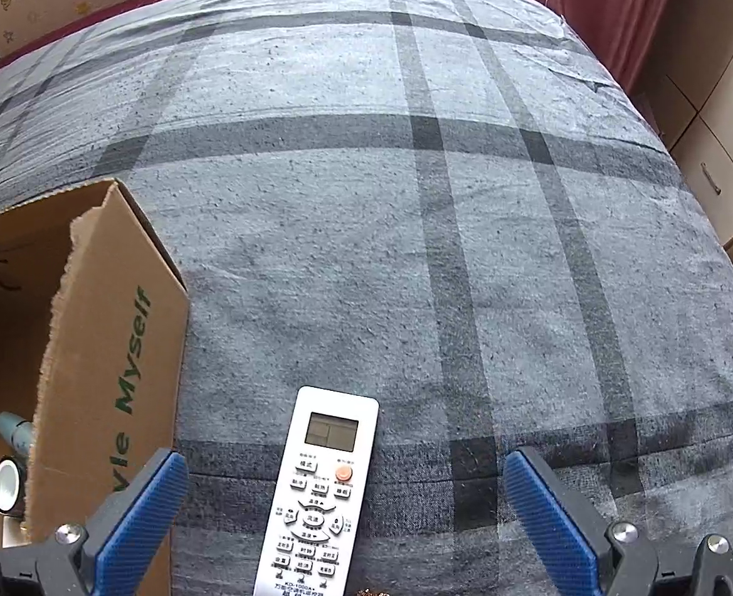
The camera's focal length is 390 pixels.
Q1. The spot at (369, 248) is how far from the camera?
A1. 27.1 cm

Q2. Camera distance of the spot at (446, 216)?
A2. 29.2 cm

Q3. Given the spot at (202, 310) and the spot at (369, 544), return the one closer to the camera.
A3. The spot at (369, 544)

Q4. How far apart are the spot at (92, 388) and the spot at (369, 544) in real space, point to point?
A4. 16.2 cm

Q5. Say the depth of the spot at (131, 75).
A5. 40.7 cm

Q6. Which is further off, the spot at (92, 388) or the spot at (230, 320)?
A6. The spot at (230, 320)

